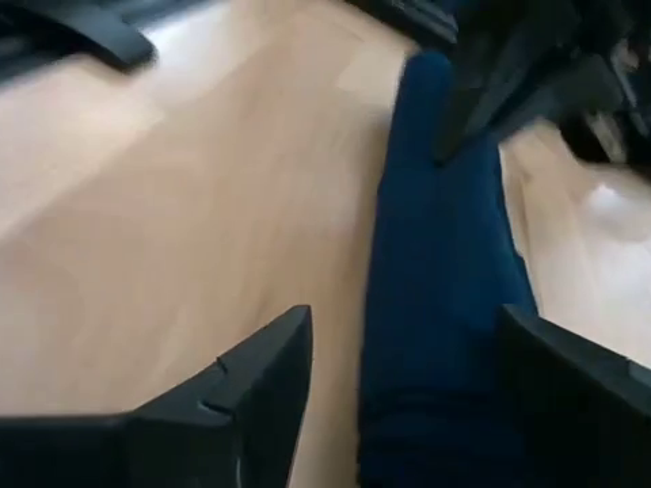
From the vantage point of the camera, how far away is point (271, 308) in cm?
14.3

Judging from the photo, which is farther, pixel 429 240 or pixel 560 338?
pixel 429 240

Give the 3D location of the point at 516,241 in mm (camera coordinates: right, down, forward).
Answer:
(109, -1, 241)

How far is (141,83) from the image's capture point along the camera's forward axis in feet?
0.645

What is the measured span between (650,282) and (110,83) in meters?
0.336

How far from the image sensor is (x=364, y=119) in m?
0.262

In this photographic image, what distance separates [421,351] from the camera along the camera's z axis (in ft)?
0.388

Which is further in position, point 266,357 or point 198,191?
point 198,191

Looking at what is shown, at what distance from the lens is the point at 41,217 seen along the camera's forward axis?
0.133m

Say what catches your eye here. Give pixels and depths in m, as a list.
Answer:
- towel (442, 300): 0.126 m

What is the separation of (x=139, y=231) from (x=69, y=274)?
0.025 metres

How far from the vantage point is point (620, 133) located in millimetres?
208

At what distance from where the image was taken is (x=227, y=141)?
0.633 ft

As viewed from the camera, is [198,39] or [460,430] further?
[198,39]

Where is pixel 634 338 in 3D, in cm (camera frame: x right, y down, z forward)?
(16.8, 5.1, 22.3)

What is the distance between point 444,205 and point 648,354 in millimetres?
161

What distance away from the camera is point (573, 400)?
68 millimetres

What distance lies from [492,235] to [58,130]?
0.153m
